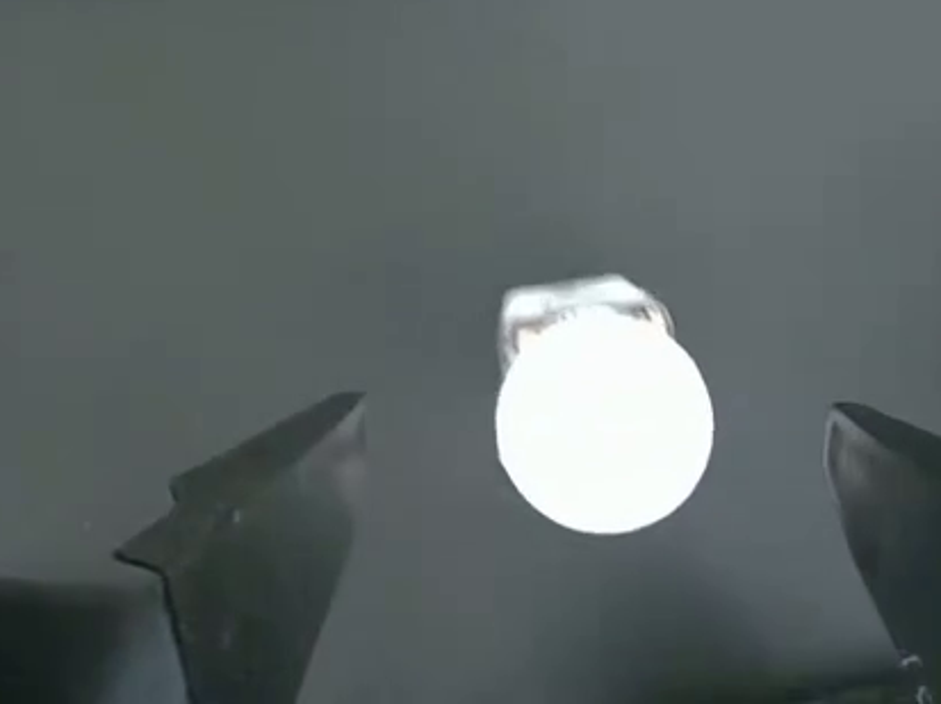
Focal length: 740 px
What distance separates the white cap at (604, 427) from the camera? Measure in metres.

Roughly 0.151 m.

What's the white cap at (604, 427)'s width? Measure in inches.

I'd put it at 1.7 in.

